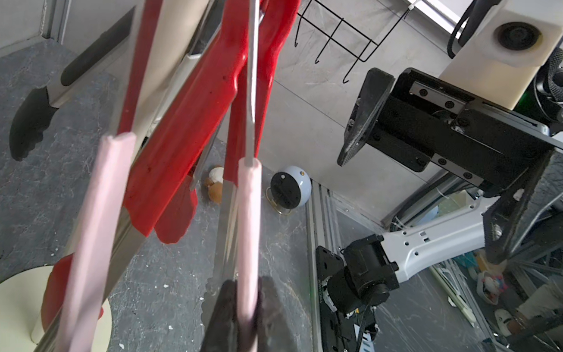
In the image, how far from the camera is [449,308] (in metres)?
0.852

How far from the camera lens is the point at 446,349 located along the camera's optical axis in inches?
28.82

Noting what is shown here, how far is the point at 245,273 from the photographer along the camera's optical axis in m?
0.085

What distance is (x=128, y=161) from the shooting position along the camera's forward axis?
0.256 ft

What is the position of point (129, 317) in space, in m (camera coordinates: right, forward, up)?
(-0.194, 0.371, -0.165)

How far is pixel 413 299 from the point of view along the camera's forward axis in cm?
78.3

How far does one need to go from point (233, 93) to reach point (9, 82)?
23.13 inches

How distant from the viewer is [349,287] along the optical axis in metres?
0.557

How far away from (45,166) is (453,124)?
52.0cm

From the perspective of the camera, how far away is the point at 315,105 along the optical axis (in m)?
0.710

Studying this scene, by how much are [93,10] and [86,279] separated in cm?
72.2

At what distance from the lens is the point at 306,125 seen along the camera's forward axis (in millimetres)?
744

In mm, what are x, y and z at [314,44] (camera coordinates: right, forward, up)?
(70, 617, 272)

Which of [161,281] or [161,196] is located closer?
[161,196]

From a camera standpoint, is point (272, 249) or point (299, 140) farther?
point (299, 140)

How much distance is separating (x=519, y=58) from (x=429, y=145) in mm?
84

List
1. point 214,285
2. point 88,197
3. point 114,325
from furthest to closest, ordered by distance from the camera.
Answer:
point 214,285 > point 114,325 > point 88,197

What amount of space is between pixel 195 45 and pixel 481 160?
21.9 centimetres

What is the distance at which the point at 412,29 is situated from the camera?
603mm

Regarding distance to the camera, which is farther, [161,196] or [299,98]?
[299,98]

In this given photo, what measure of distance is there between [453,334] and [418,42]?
63.9 cm

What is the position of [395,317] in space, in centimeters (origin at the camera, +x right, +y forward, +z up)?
(23.5, 69.6, -27.5)

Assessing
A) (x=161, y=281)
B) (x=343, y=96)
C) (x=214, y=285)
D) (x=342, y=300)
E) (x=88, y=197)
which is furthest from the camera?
(x=343, y=96)
